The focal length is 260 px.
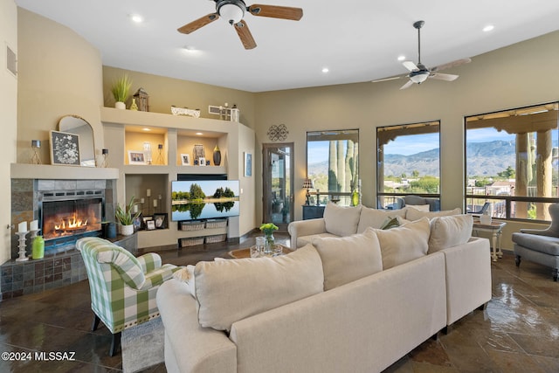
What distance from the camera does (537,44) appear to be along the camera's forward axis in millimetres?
4391

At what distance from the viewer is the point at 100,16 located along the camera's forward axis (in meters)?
3.63

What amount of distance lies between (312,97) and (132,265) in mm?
5727

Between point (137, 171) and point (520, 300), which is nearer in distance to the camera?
point (520, 300)

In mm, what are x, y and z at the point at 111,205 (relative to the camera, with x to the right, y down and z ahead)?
(-2931, 335, 4605)

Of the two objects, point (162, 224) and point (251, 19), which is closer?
point (251, 19)

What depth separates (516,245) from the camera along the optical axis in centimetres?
412

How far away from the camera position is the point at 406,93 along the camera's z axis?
19.3ft

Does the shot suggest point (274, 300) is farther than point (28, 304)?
No

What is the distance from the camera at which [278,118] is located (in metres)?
6.86

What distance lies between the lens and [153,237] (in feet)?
16.9

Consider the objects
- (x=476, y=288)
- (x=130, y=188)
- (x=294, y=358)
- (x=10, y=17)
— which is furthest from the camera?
(x=130, y=188)

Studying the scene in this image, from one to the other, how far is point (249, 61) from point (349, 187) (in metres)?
3.68

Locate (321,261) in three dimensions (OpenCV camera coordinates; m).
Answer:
(0.26, 0.46, 1.62)

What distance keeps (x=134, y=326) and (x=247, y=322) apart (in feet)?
5.43

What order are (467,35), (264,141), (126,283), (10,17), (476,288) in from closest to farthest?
1. (126,283)
2. (476,288)
3. (10,17)
4. (467,35)
5. (264,141)

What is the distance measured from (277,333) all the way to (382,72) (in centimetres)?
591

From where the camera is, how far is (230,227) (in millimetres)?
5887

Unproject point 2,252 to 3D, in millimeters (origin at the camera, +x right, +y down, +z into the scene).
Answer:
(-3270, 783, 3115)

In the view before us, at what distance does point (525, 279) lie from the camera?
11.7 feet

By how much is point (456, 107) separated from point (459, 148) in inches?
32.9

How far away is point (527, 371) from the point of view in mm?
1854

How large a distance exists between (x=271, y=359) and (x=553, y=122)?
5970 mm
